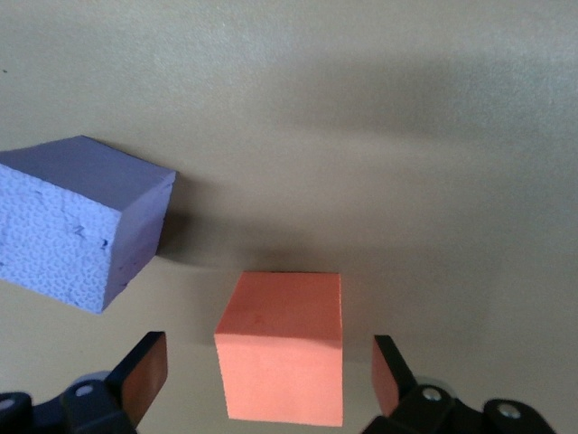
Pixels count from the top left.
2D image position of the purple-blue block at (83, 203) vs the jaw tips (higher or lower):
Higher
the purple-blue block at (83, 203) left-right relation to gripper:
Left
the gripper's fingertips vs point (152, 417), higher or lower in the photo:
Higher
